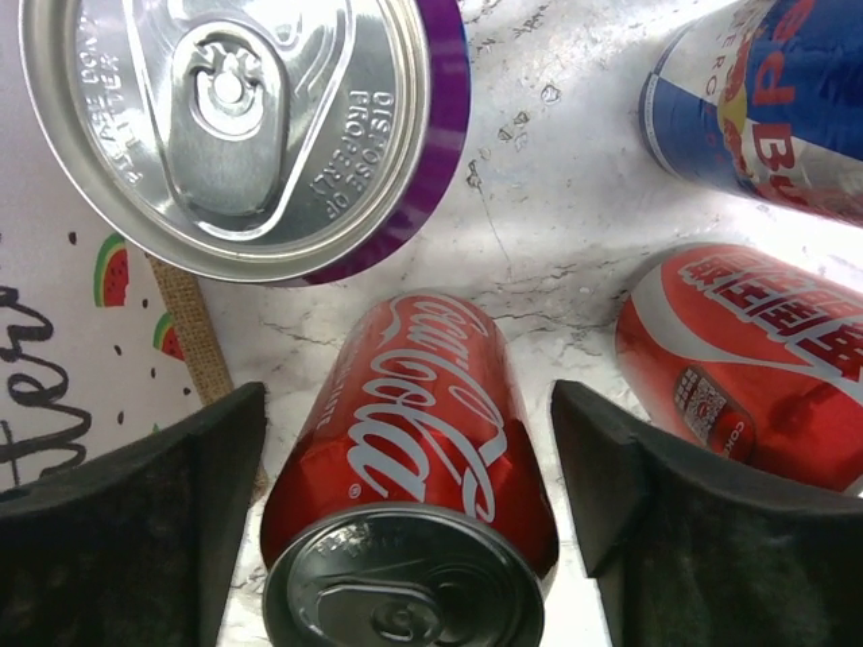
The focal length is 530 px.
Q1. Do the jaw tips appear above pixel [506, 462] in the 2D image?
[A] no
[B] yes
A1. B

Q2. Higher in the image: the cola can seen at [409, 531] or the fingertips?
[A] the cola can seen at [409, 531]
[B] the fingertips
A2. B

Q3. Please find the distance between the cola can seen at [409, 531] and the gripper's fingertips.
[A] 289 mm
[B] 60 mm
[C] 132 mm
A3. B

